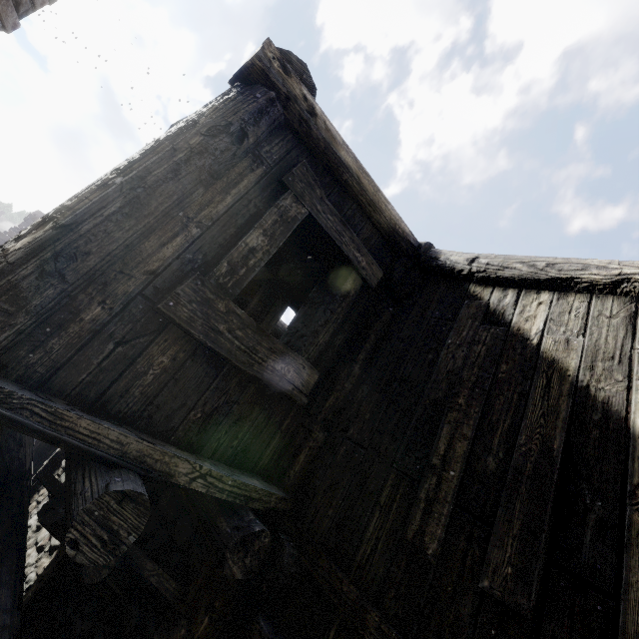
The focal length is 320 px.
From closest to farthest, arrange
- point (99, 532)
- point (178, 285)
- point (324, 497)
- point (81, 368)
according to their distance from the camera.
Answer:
1. point (99, 532)
2. point (81, 368)
3. point (178, 285)
4. point (324, 497)

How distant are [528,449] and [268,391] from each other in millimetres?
1710

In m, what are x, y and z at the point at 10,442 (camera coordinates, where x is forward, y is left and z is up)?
(3.36, 3.25, -1.30)

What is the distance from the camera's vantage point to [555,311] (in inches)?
92.8

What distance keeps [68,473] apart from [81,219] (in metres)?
1.30

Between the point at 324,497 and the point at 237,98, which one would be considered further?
the point at 324,497

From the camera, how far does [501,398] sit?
2.13 m

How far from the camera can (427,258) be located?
3549mm

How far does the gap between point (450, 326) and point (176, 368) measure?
222 centimetres

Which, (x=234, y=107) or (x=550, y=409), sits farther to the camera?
(x=234, y=107)

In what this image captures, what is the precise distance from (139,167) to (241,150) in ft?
2.19

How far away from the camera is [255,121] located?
2.15 meters

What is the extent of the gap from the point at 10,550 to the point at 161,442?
2.31m

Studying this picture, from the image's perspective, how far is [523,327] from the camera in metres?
2.41

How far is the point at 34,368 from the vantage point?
4.98 ft

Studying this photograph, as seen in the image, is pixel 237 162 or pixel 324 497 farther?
pixel 324 497

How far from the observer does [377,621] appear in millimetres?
1657

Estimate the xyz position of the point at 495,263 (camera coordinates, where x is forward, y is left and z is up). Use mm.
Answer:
(2924, -1613, 516)

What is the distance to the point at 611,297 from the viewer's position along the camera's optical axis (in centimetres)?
218

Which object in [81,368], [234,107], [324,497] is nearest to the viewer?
[81,368]

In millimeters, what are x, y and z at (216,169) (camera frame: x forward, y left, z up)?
(2027, 656, 953)

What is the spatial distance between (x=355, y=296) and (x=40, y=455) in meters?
8.09

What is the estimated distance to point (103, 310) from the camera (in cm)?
169
